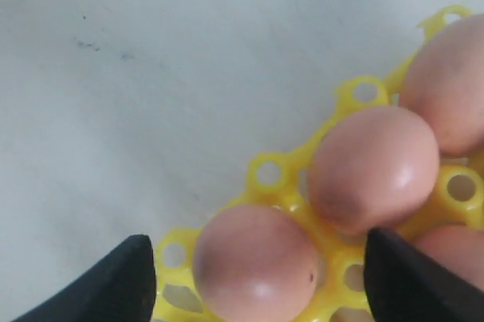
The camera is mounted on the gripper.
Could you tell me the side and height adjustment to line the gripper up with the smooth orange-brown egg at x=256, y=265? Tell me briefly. 0.1 centimeters left and 0.3 centimeters down, roughly.
